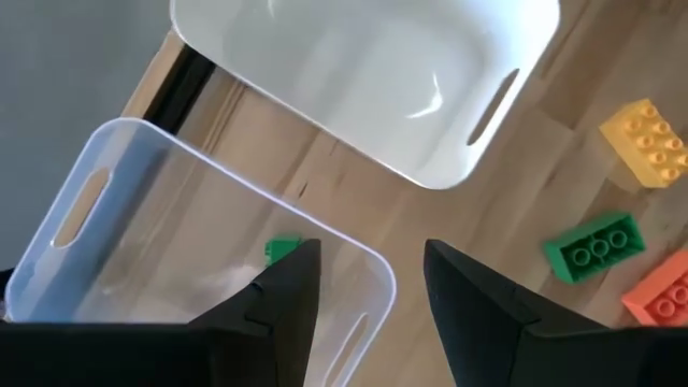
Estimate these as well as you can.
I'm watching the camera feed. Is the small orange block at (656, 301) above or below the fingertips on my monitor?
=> below
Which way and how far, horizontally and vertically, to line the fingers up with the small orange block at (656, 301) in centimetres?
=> right 23.4 cm and down 11.5 cm
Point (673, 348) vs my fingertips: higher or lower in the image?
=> lower
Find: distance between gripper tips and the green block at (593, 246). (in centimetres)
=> 25.2 cm
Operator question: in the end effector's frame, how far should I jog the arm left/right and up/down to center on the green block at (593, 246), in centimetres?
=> right 18.7 cm and down 7.6 cm
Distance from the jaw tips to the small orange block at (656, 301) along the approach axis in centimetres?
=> 13.2 cm
